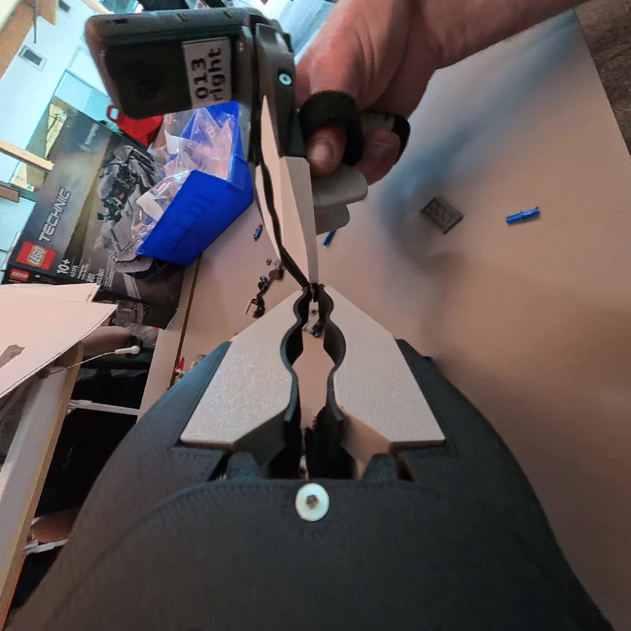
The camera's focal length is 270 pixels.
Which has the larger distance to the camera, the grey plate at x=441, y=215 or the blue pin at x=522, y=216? The grey plate
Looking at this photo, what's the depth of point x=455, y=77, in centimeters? 23.2 cm
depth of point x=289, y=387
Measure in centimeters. 7.7 cm
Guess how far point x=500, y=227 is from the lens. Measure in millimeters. 174 mm
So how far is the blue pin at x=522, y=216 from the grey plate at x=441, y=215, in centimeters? 5.3 cm
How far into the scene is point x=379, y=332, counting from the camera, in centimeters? 9.8 cm
